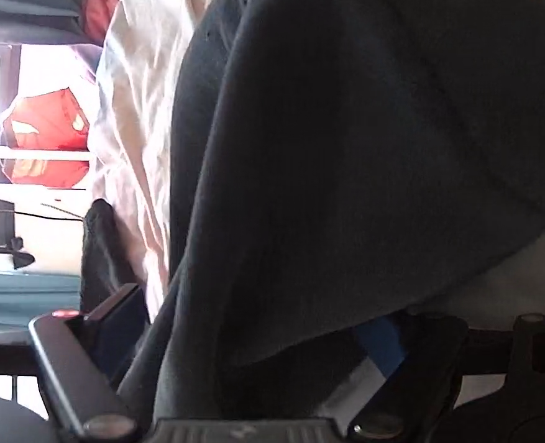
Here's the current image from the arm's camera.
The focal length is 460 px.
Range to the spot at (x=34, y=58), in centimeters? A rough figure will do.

approx. 140 centimeters

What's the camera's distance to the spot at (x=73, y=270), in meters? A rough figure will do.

approx. 1.84 meters

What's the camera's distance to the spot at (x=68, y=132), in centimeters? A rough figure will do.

approx. 127 centimeters

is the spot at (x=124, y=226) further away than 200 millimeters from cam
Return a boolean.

true

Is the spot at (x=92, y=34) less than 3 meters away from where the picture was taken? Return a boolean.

true

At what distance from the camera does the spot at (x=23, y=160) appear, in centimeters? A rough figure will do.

approx. 125 centimeters

